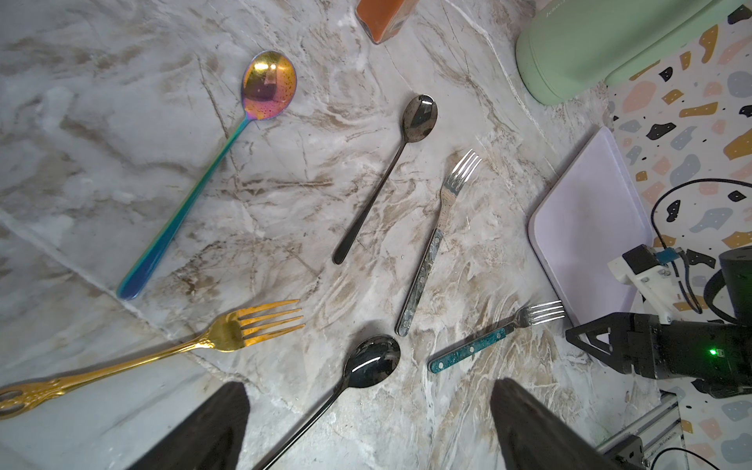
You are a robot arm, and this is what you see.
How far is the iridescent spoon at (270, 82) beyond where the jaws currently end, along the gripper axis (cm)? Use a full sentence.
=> The approach-axis offset between the TCP and the iridescent spoon at (270, 82) is 18.4 centimetres.
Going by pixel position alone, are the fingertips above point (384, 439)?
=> Yes.
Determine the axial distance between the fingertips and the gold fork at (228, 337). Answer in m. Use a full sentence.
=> Ignoring sideways offset, the gold fork at (228, 337) is ahead of the fingertips along the tool axis by 0.081 metres.
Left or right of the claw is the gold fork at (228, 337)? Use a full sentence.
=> Measured against the claw, the gold fork at (228, 337) lies left.
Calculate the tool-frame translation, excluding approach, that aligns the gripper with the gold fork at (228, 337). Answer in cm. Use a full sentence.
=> Aligning the claw with the gold fork at (228, 337) in the end effector's frame takes 10.4 centimetres left and 5.5 centimetres down.
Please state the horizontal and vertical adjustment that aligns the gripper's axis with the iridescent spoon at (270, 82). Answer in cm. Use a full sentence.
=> Aligning the claw with the iridescent spoon at (270, 82) in the tool frame takes 8.2 centimetres left and 10.1 centimetres up.
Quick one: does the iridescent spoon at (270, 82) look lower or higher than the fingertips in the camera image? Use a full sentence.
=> The iridescent spoon at (270, 82) is higher in the camera image.
